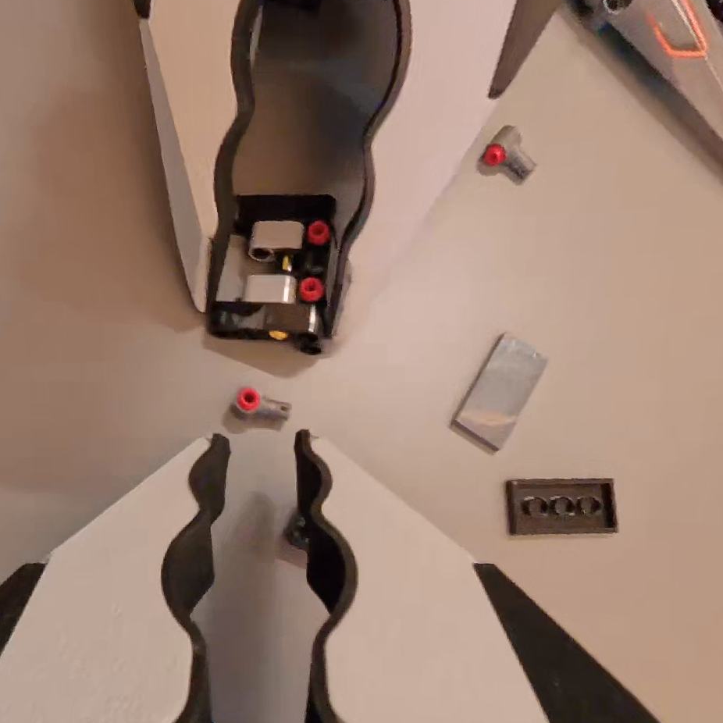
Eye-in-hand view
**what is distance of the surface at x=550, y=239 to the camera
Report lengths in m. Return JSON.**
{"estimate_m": 0.219}

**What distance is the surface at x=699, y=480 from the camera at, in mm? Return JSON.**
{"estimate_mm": 205}

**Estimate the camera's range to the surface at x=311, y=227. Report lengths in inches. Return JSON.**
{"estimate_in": 7.2}

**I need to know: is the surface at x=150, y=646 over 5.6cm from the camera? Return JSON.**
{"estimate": true}

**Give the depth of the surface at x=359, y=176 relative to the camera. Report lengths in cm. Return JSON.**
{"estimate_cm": 20.8}

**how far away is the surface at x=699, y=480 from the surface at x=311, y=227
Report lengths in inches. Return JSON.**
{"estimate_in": 5.4}

